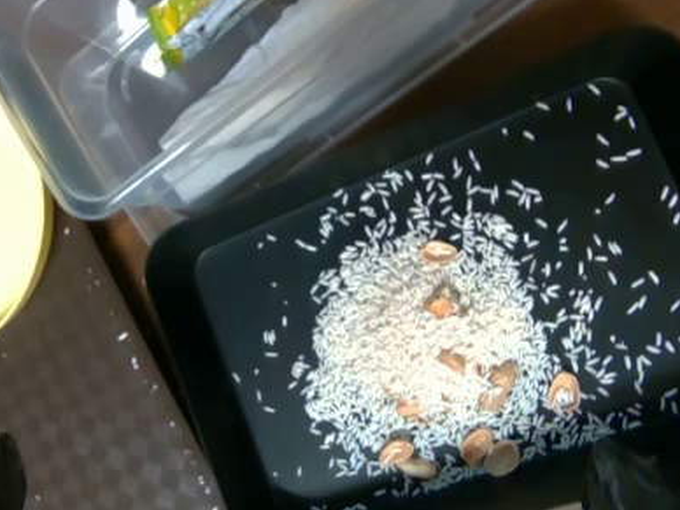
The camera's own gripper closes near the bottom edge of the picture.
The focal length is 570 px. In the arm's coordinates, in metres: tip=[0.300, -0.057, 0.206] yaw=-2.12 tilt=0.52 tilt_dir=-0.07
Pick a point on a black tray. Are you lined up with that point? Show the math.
Black tray: at (638, 63)
Going straight down, the gripper lands at: (401, 356)
Gap right in the picture ≈ 0.111 m
Gap up in the picture ≈ 0.141 m
Picture right, in the arm's axes = (cos(yaw), sin(yaw)) = (cos(-2.12), sin(-2.12)) = (-0.522, -0.853)
Picture up, in the arm's axes = (-sin(yaw), cos(yaw)) = (0.853, -0.522)
Move = gap right * picture right + gap up * picture up = 0.111 * (-0.522, -0.853) + 0.141 * (0.853, -0.522) = (0.062, -0.168) m
Goal = tip + move = (0.300, -0.057) + (0.062, -0.168) = (0.362, -0.225) m
Length of the move = sqrt(0.062^2 + (-0.168)^2) = 0.179 m
Lined up (within 0.02 m)? 0.179 >= 0.02, so no
